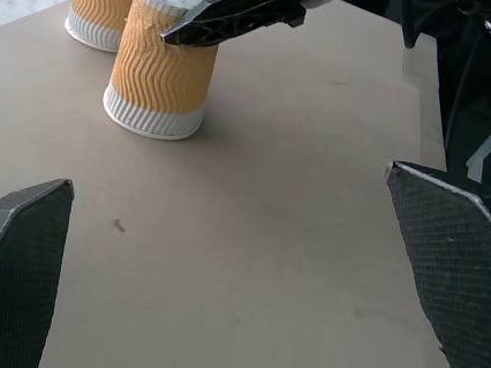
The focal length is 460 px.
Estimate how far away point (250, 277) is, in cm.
22.5
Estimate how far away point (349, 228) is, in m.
0.275
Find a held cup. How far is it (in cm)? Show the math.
Pixel: (161, 55)
Opposite edges: (120, 43), (214, 66)
Size in the image = √((214 - 120)² + (66 - 43)²) = 97 px
Actual size ≈ 5.9 cm
Depth = focal length · actual size / size in the image = 460 · 5.9 / 97 = 28.0 cm
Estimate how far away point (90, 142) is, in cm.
26.9
